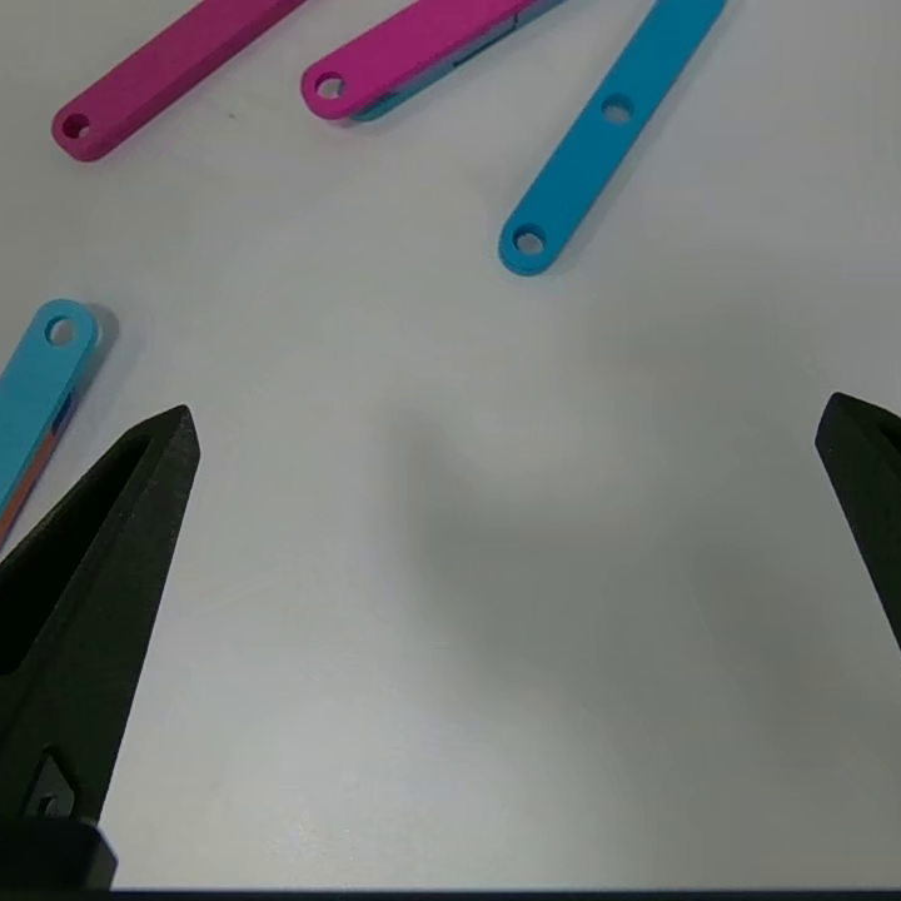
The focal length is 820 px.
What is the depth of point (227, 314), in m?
0.250
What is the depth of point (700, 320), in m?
0.240
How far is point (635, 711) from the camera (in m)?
0.219
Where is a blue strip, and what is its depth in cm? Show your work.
Pixel: (536, 214)
Opposite edges: (581, 111), (631, 144)
Apparent size = √((631 − 581)² + (144 − 111)²) = 60 px
Actual size ≈ 1.8 cm
Distance from the camera = focal length × actual size ÷ apparent size = 820 × 1.8 ÷ 60 = 24.6 cm
